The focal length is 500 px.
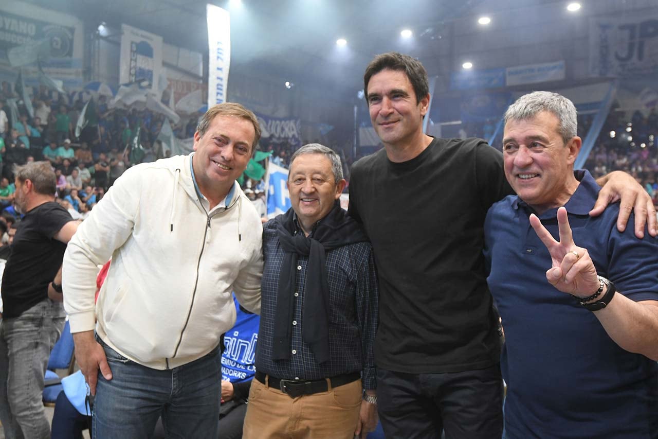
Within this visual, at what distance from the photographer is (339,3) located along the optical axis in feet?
44.4

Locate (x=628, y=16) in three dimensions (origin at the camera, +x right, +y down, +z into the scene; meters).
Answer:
(7.90, -5.34, 13.24)

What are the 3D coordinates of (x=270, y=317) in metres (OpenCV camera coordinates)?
(-0.21, 0.35, 1.79)

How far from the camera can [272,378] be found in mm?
1765

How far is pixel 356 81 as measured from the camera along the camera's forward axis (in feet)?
57.7

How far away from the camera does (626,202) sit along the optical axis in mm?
1228

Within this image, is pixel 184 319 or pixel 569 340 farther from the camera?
pixel 184 319

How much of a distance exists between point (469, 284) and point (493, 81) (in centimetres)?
1521

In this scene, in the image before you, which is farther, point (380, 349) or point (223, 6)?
point (223, 6)

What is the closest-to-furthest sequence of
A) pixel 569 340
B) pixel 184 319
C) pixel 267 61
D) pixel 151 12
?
1. pixel 569 340
2. pixel 184 319
3. pixel 151 12
4. pixel 267 61

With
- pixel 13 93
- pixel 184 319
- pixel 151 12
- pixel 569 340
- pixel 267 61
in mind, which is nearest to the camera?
pixel 569 340

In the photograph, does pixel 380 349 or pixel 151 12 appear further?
pixel 151 12

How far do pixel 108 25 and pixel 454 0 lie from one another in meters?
9.48

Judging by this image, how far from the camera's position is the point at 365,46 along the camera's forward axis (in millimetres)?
15961

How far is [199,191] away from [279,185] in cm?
321

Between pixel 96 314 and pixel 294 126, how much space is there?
48.1 ft

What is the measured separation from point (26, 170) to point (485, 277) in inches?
99.9

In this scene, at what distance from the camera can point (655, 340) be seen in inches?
43.5

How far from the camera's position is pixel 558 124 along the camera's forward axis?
1333 mm

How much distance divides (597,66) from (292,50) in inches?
336

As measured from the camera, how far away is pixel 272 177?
15.9 ft

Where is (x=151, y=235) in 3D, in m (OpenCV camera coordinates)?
(-0.56, 0.05, 1.58)

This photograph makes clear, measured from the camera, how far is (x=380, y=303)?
5.68ft
